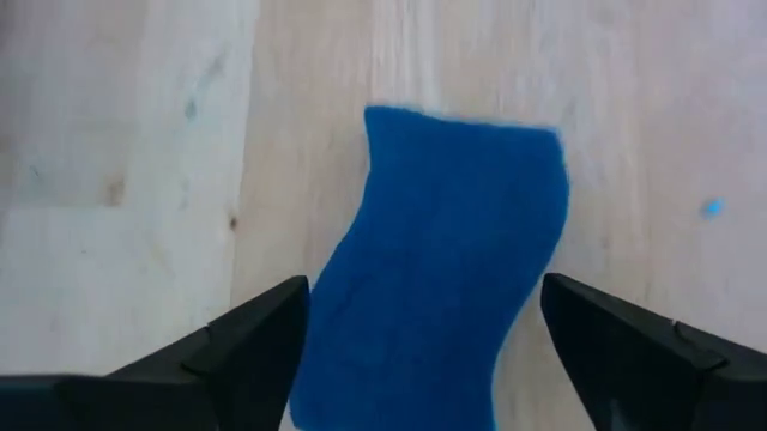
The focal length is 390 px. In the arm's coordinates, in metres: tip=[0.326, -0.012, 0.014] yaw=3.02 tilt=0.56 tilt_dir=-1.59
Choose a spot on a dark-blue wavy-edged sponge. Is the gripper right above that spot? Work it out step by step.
Dark-blue wavy-edged sponge: at (438, 269)
Spot straight below the gripper: (421, 289)
Gap right in the picture: about 0.006 m
Gap up in the picture: about 0.006 m
Picture right, in the arm's axes = (cos(yaw), sin(yaw)) = (cos(3.02), sin(3.02)) = (-0.993, 0.121)
Picture up, in the arm's axes = (-sin(yaw), cos(yaw)) = (-0.121, -0.993)
Move = gap right * picture right + gap up * picture up = 0.006 * (-0.993, 0.121) + 0.006 * (-0.121, -0.993) = (-0.007, -0.005) m
Goal = tip + move = (0.326, -0.012) + (-0.007, -0.005) = (0.319, -0.017) m
Distance to move = sqrt((-0.007)^2 + (-0.005)^2) = 0.009 m
Lined up (within 0.02 m)? 0.009 < 0.02, so yes
